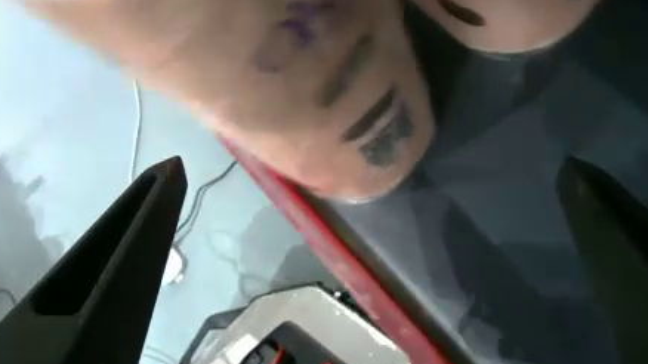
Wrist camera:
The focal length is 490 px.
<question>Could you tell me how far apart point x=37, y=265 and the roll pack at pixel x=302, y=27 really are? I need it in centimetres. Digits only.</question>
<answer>175.1</answer>
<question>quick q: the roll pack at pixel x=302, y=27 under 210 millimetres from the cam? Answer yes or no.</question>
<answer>Yes</answer>
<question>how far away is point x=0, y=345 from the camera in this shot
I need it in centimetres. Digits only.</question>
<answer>7.5</answer>
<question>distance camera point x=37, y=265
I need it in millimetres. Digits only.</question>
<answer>1567</answer>
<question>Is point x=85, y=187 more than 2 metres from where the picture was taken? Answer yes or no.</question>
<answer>No</answer>
